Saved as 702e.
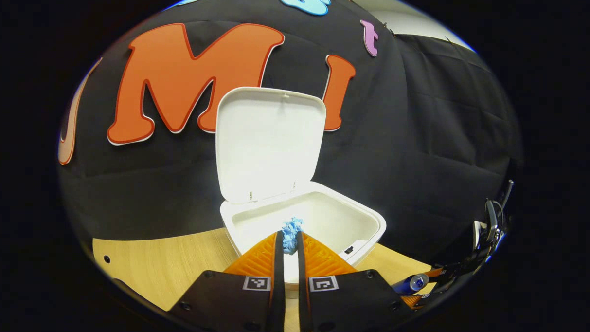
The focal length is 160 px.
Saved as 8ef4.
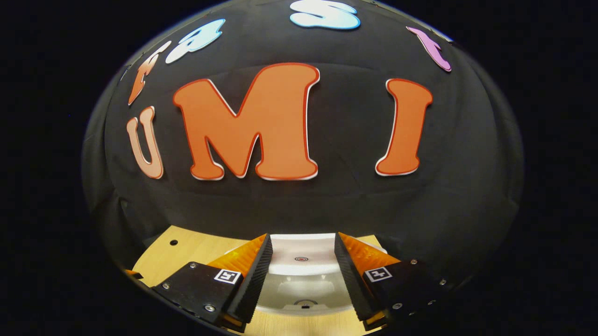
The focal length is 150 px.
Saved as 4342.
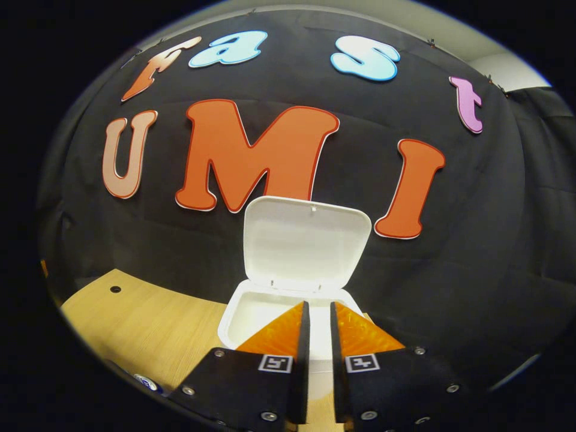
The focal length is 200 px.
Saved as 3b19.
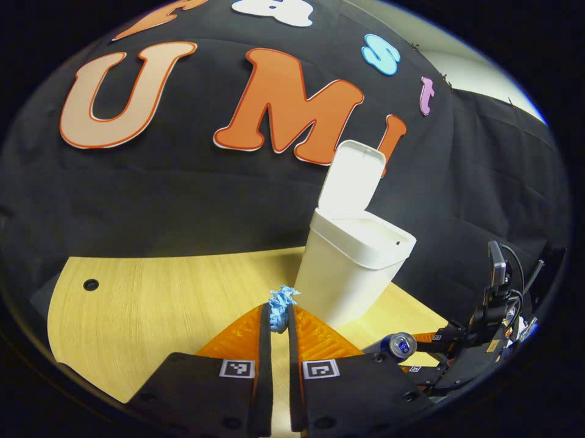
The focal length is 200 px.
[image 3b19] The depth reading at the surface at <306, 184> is 58 centimeters.
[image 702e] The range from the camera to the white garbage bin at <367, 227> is 20 centimeters.
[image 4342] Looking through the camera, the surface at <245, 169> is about 42 centimeters away.
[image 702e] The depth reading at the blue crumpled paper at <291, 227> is 14 centimeters.
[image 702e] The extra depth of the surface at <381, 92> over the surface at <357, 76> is 8 centimeters.
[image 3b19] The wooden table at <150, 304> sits 33 centimeters from the camera.
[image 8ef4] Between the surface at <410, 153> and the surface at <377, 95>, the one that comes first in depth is the surface at <377, 95>.
